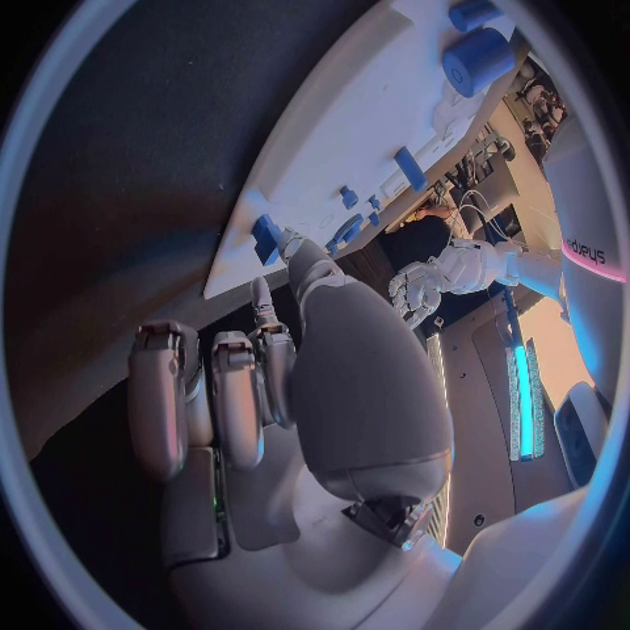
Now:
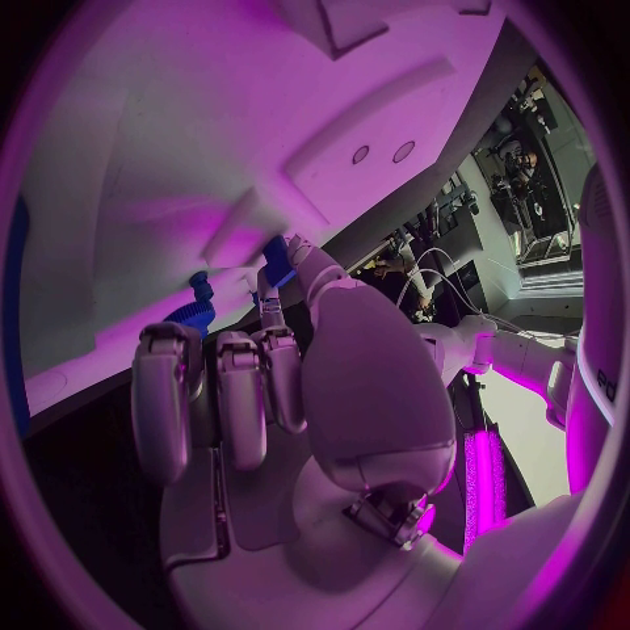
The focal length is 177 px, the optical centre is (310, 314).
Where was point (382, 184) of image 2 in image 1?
[438, 155]
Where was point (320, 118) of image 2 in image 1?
[427, 141]
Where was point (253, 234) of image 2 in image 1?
[399, 179]
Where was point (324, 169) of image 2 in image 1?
[425, 156]
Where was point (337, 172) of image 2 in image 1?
[428, 156]
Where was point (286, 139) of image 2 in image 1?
[418, 148]
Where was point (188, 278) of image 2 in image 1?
[369, 197]
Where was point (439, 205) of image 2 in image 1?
[473, 153]
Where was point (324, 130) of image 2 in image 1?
[427, 144]
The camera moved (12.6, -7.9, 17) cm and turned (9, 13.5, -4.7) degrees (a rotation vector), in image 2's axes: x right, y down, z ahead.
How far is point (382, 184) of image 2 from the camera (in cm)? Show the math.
In image 1: (438, 155)
Lens distortion: too large to triangulate
Depth ≈ 14.6 cm
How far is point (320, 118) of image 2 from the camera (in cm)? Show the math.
In image 1: (427, 141)
Lens distortion: too large to triangulate
Depth ≈ 6.2 cm
